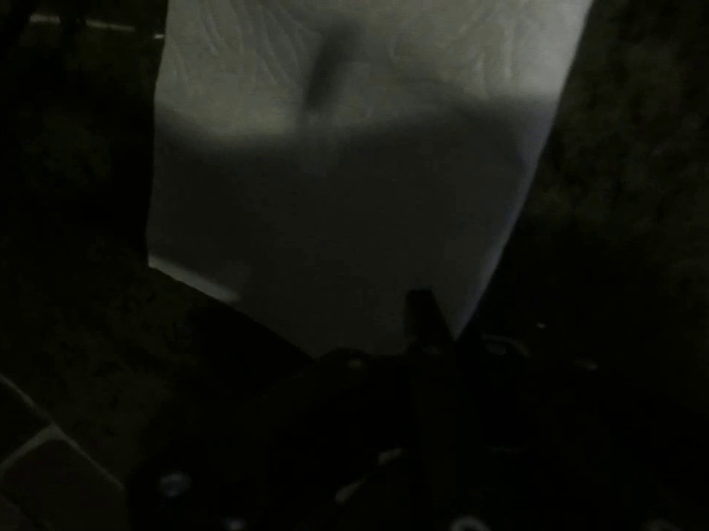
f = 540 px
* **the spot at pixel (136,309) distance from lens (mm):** 267
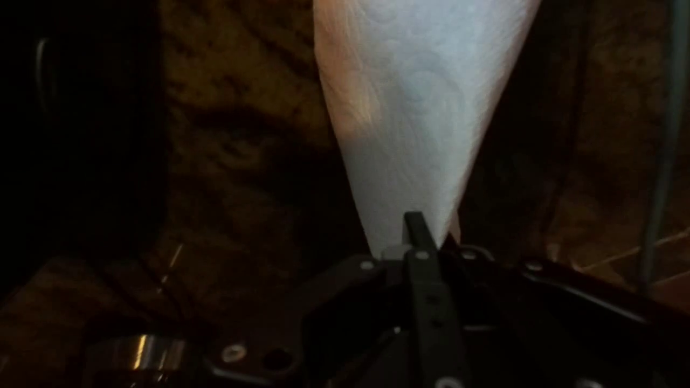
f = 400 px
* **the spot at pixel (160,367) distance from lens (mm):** 422
